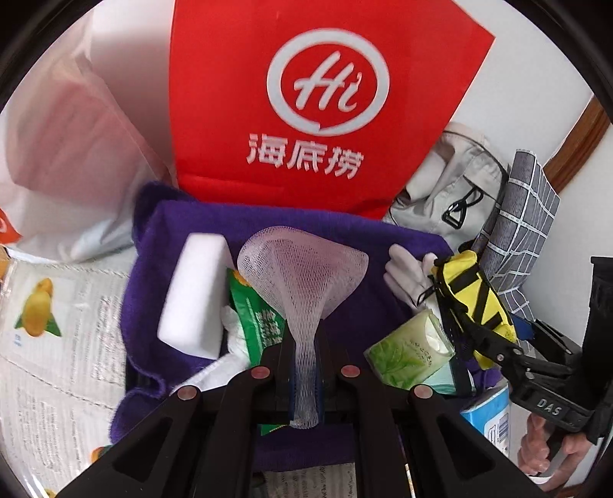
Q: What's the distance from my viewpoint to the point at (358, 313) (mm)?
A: around 216 mm
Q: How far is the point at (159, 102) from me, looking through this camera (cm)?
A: around 13.6 cm
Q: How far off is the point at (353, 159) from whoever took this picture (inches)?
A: around 7.1 in
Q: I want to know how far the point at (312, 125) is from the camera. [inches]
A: around 6.0 in
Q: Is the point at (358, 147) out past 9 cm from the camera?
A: yep
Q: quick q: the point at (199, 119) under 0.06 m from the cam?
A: nope
